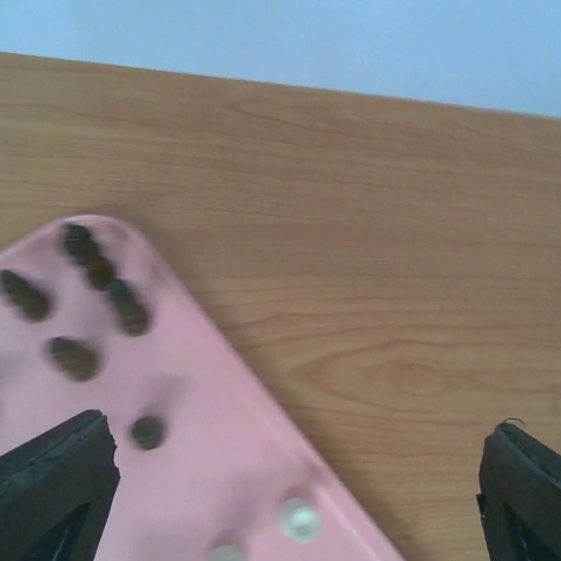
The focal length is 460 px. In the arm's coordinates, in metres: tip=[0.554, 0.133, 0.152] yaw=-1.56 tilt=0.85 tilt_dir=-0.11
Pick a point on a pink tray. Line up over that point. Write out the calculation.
Pink tray: pixel (231, 462)
Where the gripper would land: (263, 460)
Error right in the image ≈ -0.015 m
Error up in the image ≈ -0.001 m
Image right, in the arm's axes = (cos(yaw), sin(yaw)) = (cos(-1.56), sin(-1.56)) = (0.011, -1.000)
Image up, in the arm's axes = (-sin(yaw), cos(yaw)) = (1.000, 0.011)
Move = error right × image right + error up × image up = -0.015 × (0.011, -1.000) + (-0.001) × (1.000, 0.011) = (-0.001, 0.015) m
Target = tip + move = (0.554, 0.133) + (-0.001, 0.015) = (0.553, 0.148) m
Distance to move = √((-0.001)² + 0.015²) = 0.015 m
Already lined up (within 0.02 m)? 0.015 < 0.02, so yes
